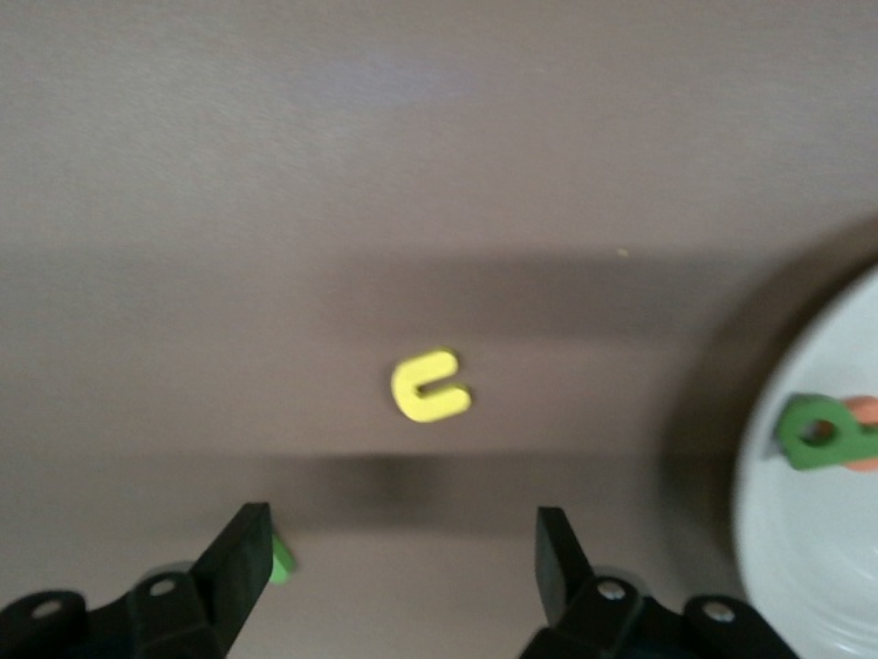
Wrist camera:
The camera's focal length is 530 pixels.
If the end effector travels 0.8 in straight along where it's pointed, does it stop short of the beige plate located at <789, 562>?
yes

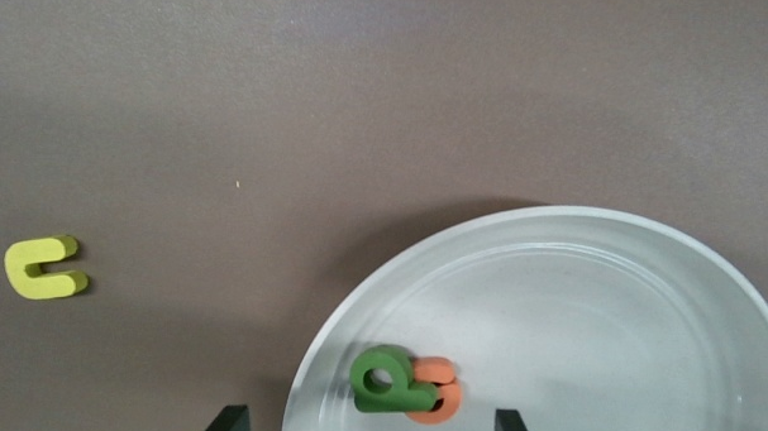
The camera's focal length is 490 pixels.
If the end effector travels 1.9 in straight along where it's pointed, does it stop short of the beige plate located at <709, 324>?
no

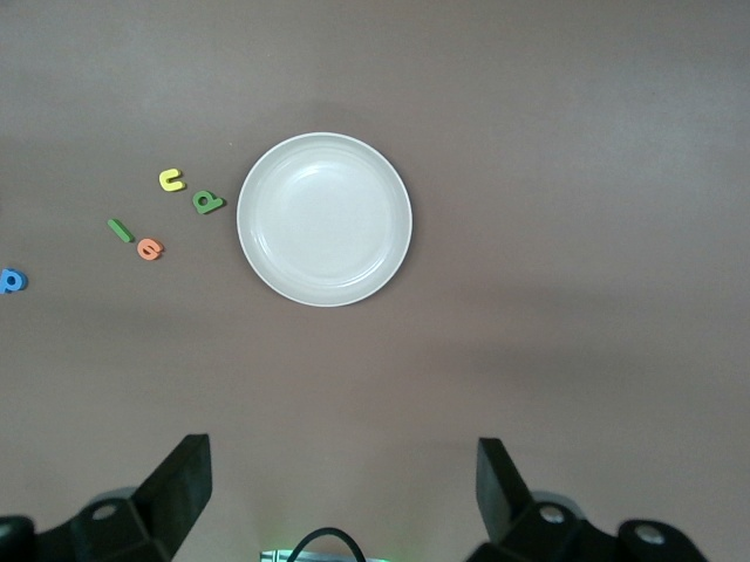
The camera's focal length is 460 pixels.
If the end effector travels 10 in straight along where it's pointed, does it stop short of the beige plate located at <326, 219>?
yes

